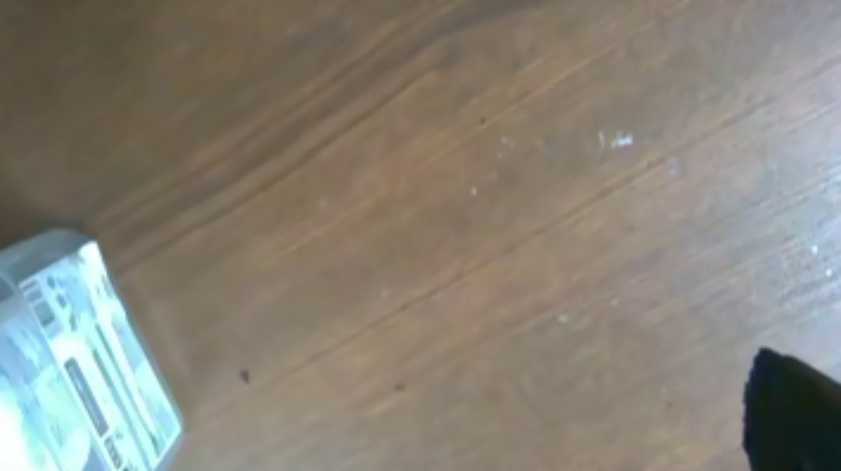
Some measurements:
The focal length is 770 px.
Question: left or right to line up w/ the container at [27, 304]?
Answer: left

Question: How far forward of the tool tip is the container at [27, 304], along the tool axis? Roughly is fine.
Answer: 6 inches

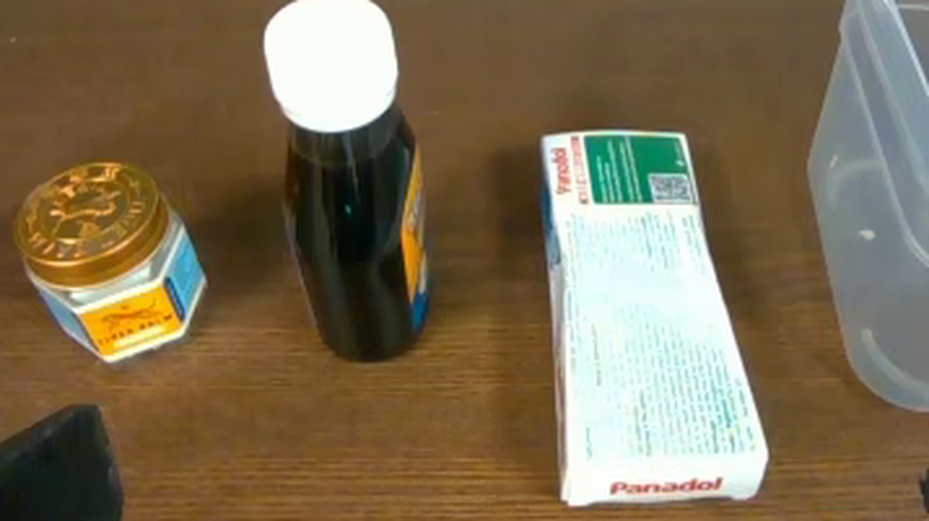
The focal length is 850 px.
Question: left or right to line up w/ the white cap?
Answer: left

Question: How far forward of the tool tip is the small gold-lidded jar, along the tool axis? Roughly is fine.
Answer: 5 inches

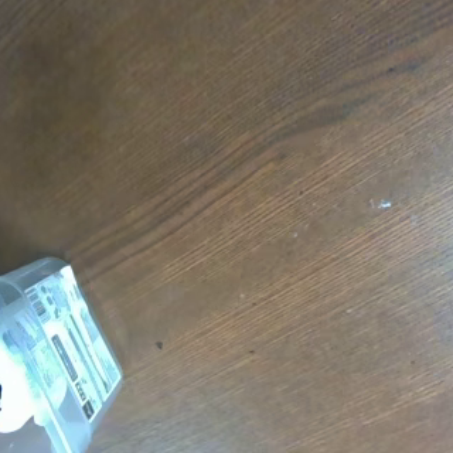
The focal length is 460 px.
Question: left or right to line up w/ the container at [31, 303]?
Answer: left

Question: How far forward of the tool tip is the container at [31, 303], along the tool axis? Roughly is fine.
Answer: 6 inches

